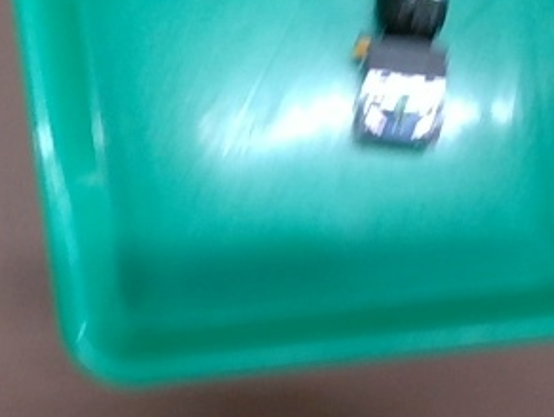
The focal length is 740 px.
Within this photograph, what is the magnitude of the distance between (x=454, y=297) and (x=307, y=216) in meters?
0.075

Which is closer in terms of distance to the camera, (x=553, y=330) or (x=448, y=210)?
(x=553, y=330)

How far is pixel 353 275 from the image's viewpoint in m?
0.329

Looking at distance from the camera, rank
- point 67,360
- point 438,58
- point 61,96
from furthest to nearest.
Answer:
1. point 67,360
2. point 61,96
3. point 438,58

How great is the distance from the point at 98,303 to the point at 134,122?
0.081 m

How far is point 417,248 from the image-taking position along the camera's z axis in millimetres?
327

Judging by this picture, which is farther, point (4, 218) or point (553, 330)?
point (4, 218)

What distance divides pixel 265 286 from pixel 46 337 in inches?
4.06

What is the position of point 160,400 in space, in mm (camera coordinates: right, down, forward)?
(-53, 88, 337)

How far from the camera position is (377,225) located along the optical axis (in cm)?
32.8

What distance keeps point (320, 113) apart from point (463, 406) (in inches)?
5.81

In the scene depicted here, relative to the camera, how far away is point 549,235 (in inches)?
12.67

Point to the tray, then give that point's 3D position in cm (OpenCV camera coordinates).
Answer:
[126, 307], at (-6.7, 4.5, 33.4)

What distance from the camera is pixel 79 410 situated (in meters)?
0.340

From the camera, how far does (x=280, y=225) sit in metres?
0.331

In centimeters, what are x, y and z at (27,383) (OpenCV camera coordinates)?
(-11.4, 8.1, 34.1)

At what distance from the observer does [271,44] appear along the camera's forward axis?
0.329 meters

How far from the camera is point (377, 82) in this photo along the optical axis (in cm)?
29.8
